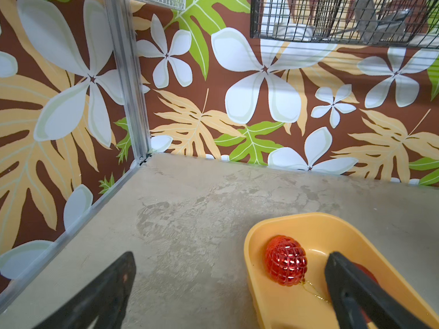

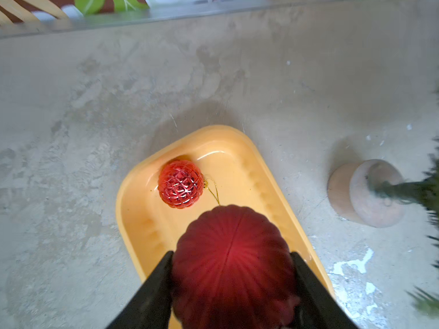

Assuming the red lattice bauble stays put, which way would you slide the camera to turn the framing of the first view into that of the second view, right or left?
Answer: right
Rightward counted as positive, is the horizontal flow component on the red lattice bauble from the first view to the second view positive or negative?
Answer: negative
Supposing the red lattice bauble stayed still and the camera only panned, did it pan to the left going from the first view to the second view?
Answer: no
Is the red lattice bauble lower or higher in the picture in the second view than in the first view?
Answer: higher
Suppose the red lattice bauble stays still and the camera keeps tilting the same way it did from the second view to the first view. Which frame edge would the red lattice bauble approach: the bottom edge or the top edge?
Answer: the bottom edge
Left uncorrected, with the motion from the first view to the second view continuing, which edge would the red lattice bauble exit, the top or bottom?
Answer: top
